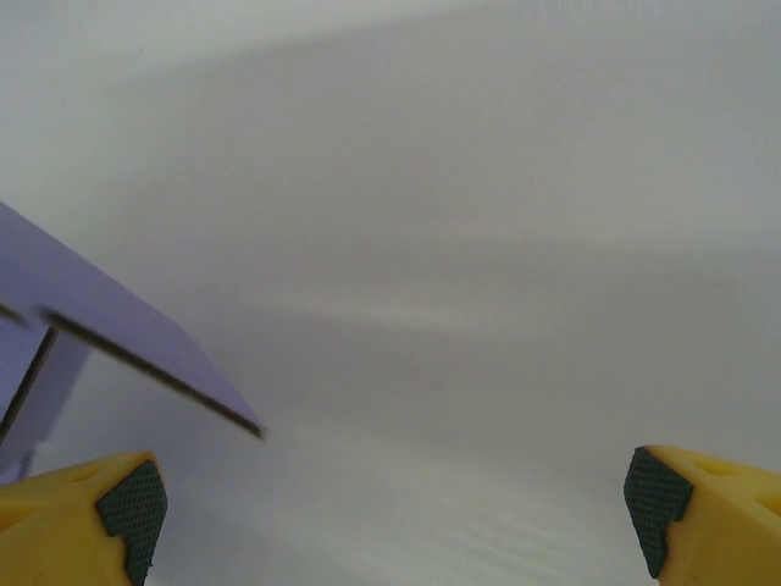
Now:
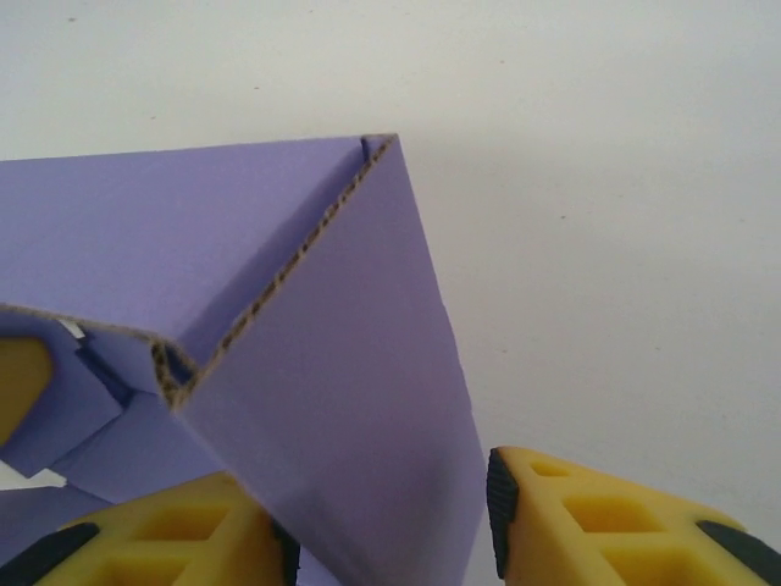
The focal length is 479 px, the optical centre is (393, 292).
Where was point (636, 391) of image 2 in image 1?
[454, 181]
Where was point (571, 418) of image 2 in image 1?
[403, 221]
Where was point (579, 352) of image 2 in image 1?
[405, 166]
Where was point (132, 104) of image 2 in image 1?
[45, 100]
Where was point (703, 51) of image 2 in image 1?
out of view
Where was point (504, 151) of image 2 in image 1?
[336, 30]
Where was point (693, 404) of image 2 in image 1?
[501, 175]
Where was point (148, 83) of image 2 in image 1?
[56, 79]
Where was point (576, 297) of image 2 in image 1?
[400, 124]
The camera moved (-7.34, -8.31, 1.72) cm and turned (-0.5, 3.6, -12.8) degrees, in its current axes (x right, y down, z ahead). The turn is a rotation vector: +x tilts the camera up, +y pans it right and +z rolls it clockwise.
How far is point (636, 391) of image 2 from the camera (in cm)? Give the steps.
In image 1: (454, 181)
Lens distortion: small
With the camera's turn undone = (454, 181) rotated by (0.5, -3.6, 12.8) degrees = (447, 190)
Disparity in y = 190 - 391 = -201 px
Pixels from centre = 190 - 292 = -102 px
Depth = (focal length × move down - pixels from centre × move ahead) / disparity = (479 × (-8.31) - (-102) × 1.72) / (-201) = (-3980.49 - (-175.44)) / (-201) = -3805.05 / (-201) = 18.9 cm
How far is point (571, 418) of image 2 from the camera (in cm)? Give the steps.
In image 1: (403, 221)
Lens distortion: small
With the camera's turn undone = (403, 221) rotated by (0.5, -3.6, 12.8) degrees = (389, 217)
Disparity in y = 217 - 418 = -201 px
Pixels from centre = 217 - 292 = -75 px
Depth = (focal length × move down - pixels from centre × move ahead) / disparity = (479 × (-8.31) - (-75) × 1.72) / (-201) = (-3980.49 - (-129)) / (-201) = -3851.49 / (-201) = 19.2 cm
